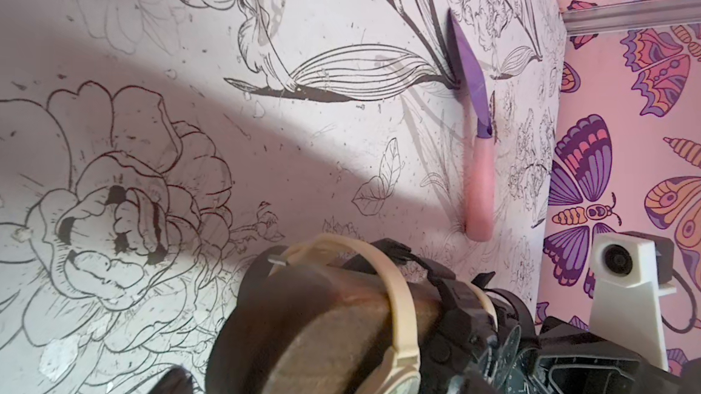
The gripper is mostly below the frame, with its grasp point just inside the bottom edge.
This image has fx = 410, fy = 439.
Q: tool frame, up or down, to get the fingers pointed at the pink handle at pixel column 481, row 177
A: Down
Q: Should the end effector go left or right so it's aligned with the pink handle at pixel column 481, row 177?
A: Right
